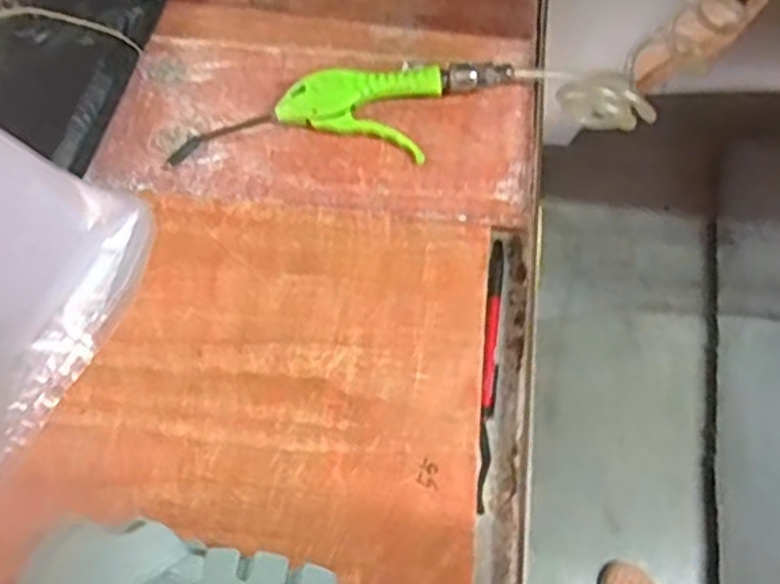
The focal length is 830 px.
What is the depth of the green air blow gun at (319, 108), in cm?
65.0
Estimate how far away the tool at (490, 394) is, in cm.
60.9
